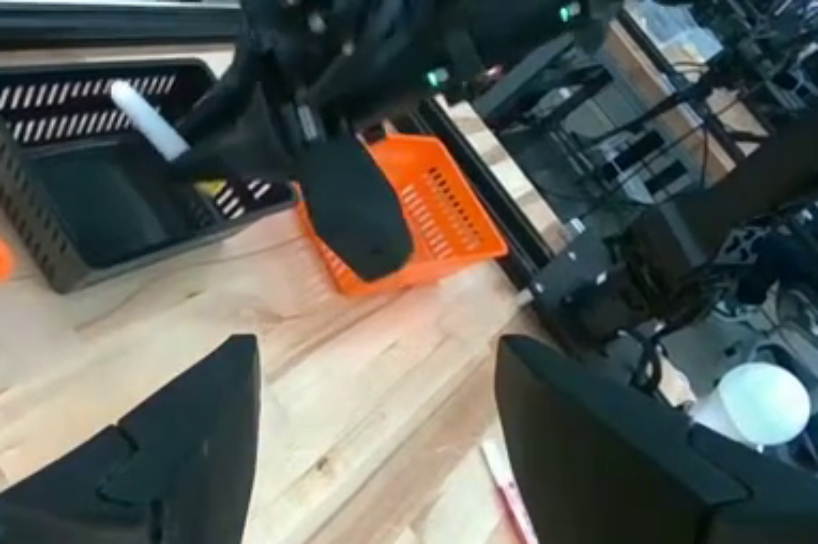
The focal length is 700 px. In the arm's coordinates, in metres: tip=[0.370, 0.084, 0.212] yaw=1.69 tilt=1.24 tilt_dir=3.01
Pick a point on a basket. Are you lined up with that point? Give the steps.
Basket: at (95, 191)
Spot straight below the gripper: below the picture
Error right in the picture ≈ -0.022 m
Error up in the picture ≈ 0.238 m
Picture right, in the arm's axes = (cos(yaw), sin(yaw)) = (cos(1.69), sin(1.69)) = (-0.119, 0.993)
Picture up, in the arm's axes = (-sin(yaw), cos(yaw)) = (-0.993, -0.119)
Move = error right · picture right + error up · picture up = -0.022 · (-0.119, 0.993) + 0.238 · (-0.993, -0.119) = (-0.234, -0.050) m
Goal = tip + move = (0.370, 0.084) + (-0.234, -0.050) = (0.136, 0.034) m
Length of the move = √((-0.234)² + (-0.050)²) = 0.239 m
Lined up (within 0.02 m)? 0.239 ≥ 0.02, so no
